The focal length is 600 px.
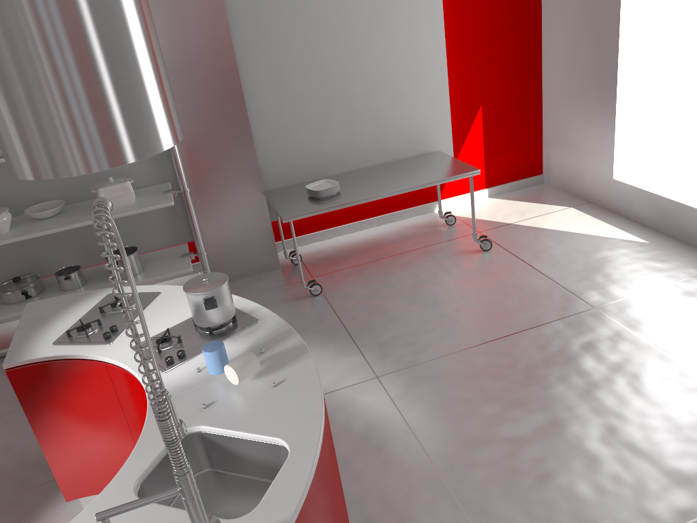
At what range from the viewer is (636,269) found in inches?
167

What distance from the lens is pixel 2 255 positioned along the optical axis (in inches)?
176

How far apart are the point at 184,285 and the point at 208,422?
2.28 feet

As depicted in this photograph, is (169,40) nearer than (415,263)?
Yes

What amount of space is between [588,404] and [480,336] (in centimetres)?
84

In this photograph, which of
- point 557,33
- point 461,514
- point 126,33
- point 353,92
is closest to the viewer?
point 126,33

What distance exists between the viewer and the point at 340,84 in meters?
4.76

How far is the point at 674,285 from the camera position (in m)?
3.98

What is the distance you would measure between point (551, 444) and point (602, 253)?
211 cm

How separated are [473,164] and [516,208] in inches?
23.3

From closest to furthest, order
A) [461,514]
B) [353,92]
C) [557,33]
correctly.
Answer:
[461,514], [353,92], [557,33]

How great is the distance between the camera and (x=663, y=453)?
272cm

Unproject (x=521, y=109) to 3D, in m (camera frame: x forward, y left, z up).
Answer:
(5.67, -1.63, 1.43)

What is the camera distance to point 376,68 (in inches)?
189

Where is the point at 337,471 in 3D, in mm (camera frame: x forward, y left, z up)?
(2112, 39, -735)

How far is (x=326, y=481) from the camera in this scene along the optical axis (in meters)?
1.87

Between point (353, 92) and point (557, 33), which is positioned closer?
point (353, 92)

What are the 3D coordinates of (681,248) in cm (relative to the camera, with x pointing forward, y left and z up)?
(442, -244, 10)

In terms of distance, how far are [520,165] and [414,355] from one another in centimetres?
297

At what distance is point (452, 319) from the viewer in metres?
4.00

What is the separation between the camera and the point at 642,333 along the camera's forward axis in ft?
11.7

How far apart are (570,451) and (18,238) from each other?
3.51 metres

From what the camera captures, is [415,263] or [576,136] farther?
[576,136]
